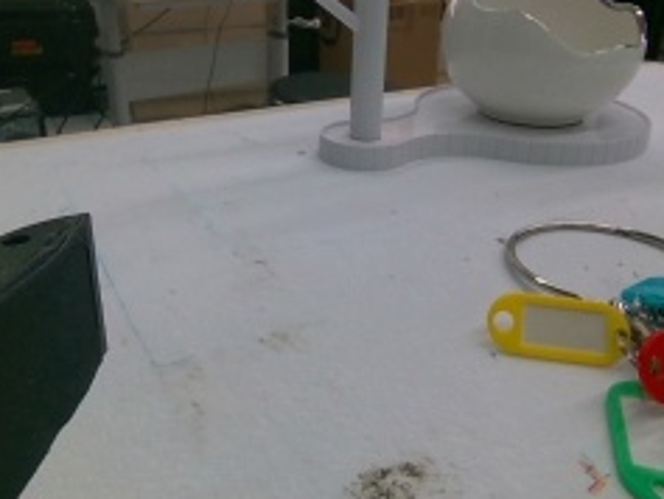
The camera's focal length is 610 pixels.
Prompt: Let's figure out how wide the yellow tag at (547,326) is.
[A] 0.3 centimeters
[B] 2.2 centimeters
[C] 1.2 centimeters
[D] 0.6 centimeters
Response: B

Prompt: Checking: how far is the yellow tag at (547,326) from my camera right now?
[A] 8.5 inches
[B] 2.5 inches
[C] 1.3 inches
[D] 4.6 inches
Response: A

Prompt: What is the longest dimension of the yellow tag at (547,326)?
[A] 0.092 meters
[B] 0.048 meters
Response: B

